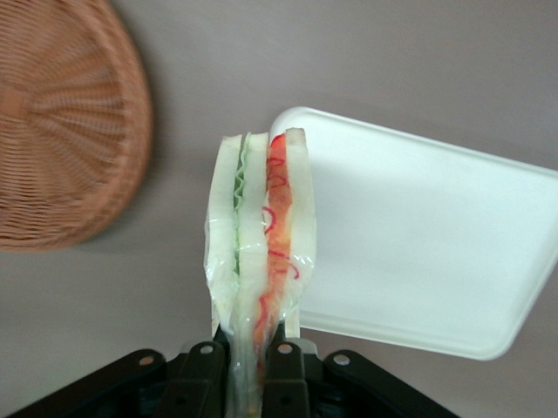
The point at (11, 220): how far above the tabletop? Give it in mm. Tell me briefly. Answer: Measured up from the tabletop, the point at (11, 220) is at 32 mm.
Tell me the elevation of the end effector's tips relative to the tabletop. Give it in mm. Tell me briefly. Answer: The tool tip's height over the tabletop is 240 mm.
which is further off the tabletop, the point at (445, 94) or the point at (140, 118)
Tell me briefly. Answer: Of the point at (445, 94) and the point at (140, 118), the point at (140, 118) is higher.
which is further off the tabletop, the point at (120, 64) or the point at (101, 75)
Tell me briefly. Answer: The one that's higher is the point at (120, 64).
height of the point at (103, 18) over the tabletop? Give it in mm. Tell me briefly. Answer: The point at (103, 18) is 57 mm above the tabletop.
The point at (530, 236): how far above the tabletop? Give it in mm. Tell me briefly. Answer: The point at (530, 236) is 0 mm above the tabletop.
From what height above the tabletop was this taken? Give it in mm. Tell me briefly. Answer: The lens's height over the tabletop is 379 mm.
